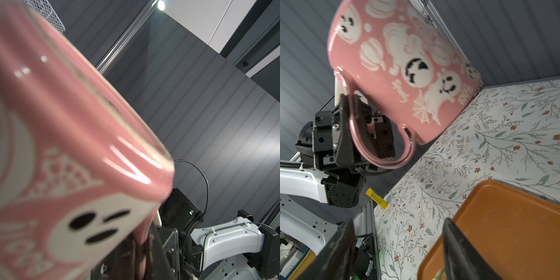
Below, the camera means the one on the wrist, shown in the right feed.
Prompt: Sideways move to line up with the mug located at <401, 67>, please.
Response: Right 0.3 cm.

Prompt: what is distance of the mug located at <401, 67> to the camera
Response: ~11.7 cm.

